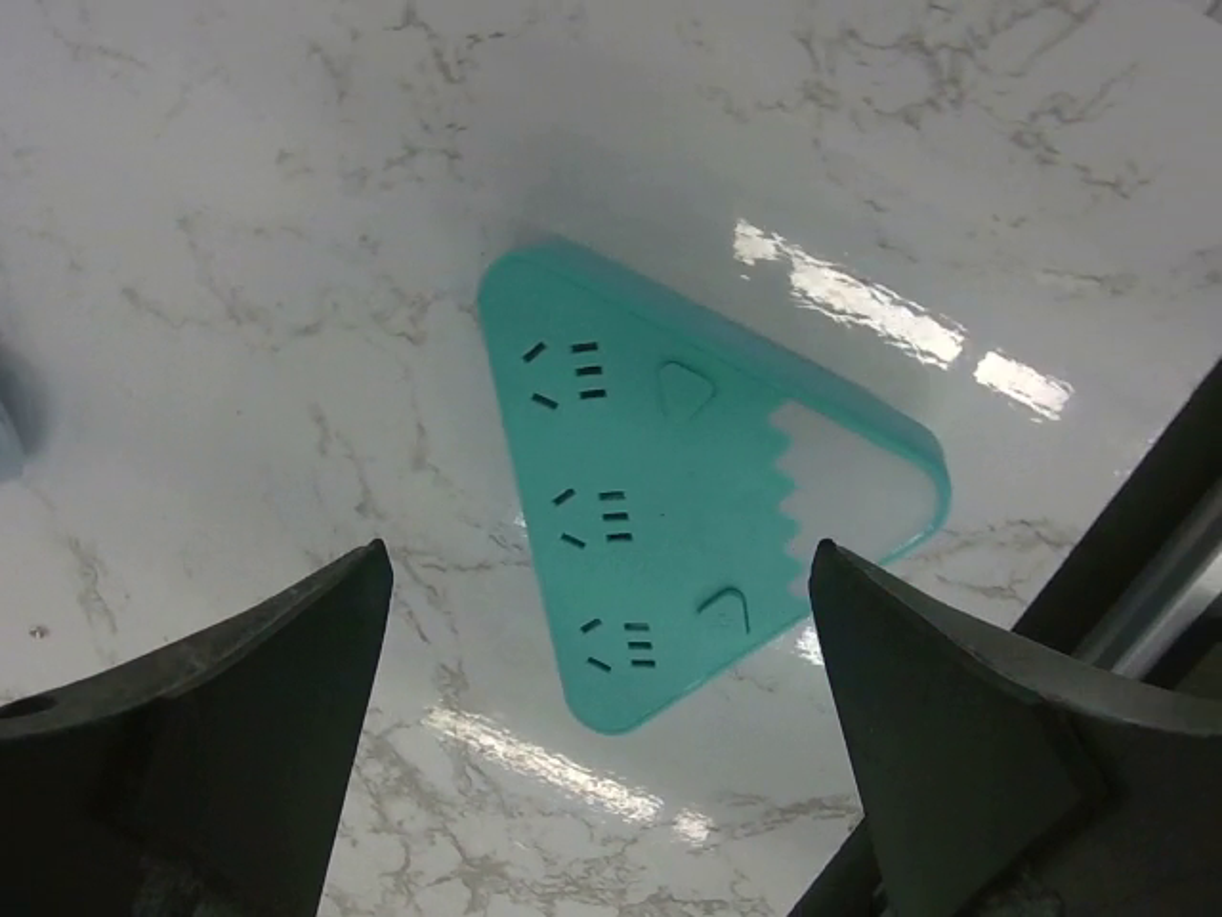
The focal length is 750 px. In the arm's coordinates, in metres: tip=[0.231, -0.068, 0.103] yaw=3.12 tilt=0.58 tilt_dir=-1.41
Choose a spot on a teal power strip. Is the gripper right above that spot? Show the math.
Teal power strip: at (638, 400)
Going straight down, the gripper lands at: (625, 475)
Gap right in the picture ~ 0.004 m
Gap up in the picture ~ 0.022 m
Picture right, in the arm's axes = (cos(yaw), sin(yaw)) = (cos(3.12), sin(3.12)) = (-1.000, 0.022)
Picture up, in the arm's axes = (-sin(yaw), cos(yaw)) = (-0.022, -1.000)
Move = gap right * picture right + gap up * picture up = 0.004 * (-1.000, 0.022) + 0.022 * (-0.022, -1.000) = (-0.004, -0.022) m
Goal = tip + move = (0.231, -0.068) + (-0.004, -0.022) = (0.227, -0.090) m
Length of the move = sqrt((-0.004)**2 + (-0.022)**2) = 0.022 m
Lined up (within 0.02 m)? 0.022 >= 0.02, so no
